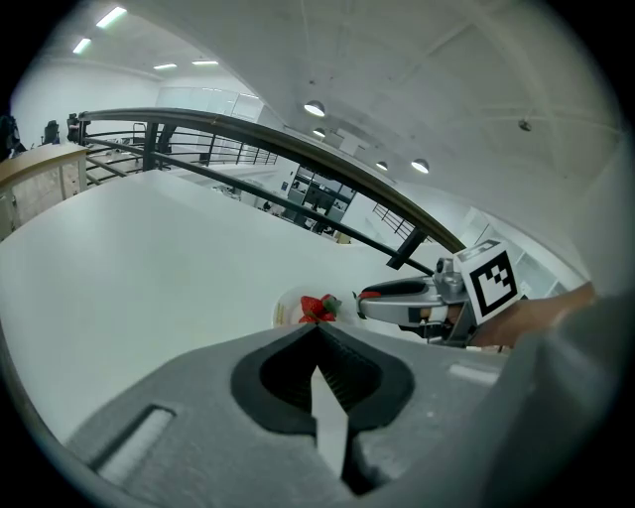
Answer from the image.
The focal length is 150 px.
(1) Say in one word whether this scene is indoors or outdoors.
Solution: Indoors
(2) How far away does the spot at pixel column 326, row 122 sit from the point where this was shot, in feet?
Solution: 15.8
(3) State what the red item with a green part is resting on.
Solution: The red item is on a small white plate.
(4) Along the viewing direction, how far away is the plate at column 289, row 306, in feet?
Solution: 0.7
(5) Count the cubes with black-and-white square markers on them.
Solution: One cube
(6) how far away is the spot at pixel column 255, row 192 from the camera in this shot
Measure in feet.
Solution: 1.9
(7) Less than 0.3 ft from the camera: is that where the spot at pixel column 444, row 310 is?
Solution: No.
